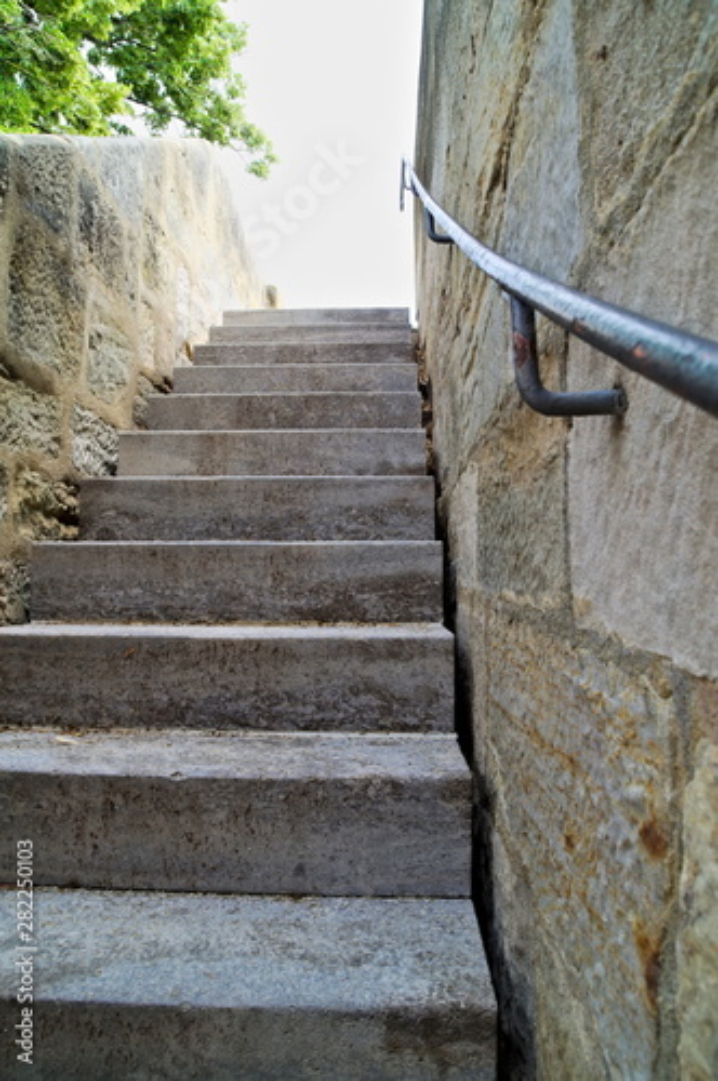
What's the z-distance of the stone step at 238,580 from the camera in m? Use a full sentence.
Relative to the camera, the stone step at 238,580 sits at a depth of 1.40m.

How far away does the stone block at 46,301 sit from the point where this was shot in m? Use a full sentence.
Seen from the camera, the stone block at 46,301 lies at a depth of 1.52m.

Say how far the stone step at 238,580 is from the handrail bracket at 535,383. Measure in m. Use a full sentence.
The direct distance between the stone step at 238,580 and the handrail bracket at 535,383 works out to 0.88m.

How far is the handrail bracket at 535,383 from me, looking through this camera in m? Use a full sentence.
The depth of the handrail bracket at 535,383 is 0.65m.

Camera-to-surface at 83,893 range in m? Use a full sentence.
Seen from the camera, the surface at 83,893 lies at a depth of 0.99m.

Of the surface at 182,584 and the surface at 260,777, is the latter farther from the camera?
No.

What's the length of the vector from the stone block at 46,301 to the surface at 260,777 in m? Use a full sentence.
In the real scene, the stone block at 46,301 and the surface at 260,777 are separated by 1.14m, point to point.

